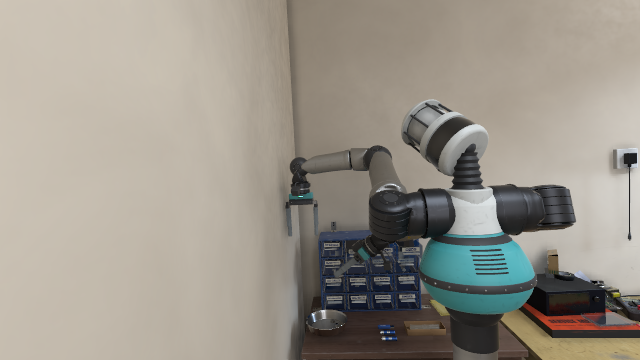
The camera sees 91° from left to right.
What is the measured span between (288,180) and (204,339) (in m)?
0.820

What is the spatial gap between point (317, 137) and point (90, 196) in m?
1.216

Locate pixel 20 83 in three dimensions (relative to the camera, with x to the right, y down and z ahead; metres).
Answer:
(-0.200, -0.064, 0.212)

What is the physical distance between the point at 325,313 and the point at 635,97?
158.2cm

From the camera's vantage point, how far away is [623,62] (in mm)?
1349

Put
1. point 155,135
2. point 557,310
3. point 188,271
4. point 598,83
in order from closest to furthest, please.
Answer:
point 155,135 < point 188,271 < point 557,310 < point 598,83

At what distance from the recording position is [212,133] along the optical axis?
1.730ft

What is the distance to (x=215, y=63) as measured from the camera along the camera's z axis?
0.556 metres

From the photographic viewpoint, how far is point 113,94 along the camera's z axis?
300mm

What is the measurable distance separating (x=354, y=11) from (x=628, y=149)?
1307 mm

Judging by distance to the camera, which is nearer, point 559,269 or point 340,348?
point 340,348

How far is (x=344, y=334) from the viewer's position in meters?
1.121

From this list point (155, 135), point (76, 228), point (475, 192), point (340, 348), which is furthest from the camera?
point (340, 348)

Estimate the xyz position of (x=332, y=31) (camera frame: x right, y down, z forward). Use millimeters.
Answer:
(56, -666, 1426)

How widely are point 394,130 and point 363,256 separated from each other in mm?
647

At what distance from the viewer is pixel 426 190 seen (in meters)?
0.743

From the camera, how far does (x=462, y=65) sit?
4.575 feet

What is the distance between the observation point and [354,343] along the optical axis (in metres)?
1.061

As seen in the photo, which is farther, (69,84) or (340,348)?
(340,348)

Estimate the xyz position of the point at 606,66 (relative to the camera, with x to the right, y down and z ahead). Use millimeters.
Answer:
(1219, -483, 1354)

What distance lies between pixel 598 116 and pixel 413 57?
82.7 cm

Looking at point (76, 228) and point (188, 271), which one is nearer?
point (76, 228)

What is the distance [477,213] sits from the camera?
0.691 meters
